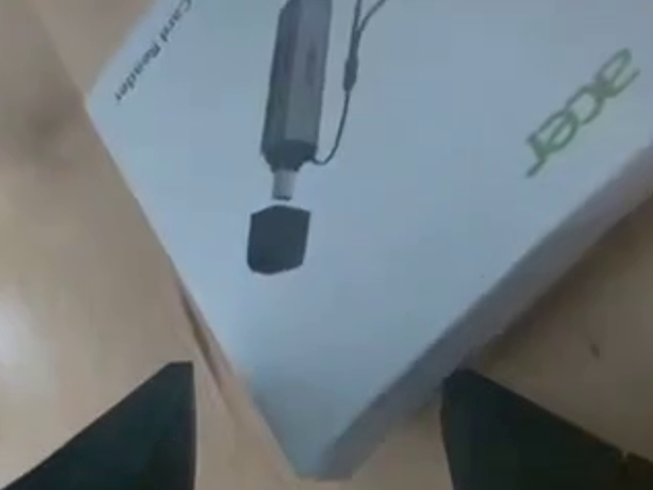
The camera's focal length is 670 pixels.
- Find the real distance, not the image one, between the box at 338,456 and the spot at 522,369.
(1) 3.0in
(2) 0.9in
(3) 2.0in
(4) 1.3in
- (4) 1.3in
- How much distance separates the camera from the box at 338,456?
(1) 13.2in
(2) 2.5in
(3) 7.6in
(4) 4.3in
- (4) 4.3in
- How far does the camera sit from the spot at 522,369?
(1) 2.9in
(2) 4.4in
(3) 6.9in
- (2) 4.4in
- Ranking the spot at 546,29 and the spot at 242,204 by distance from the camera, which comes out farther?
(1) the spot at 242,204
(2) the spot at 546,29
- (1) the spot at 242,204
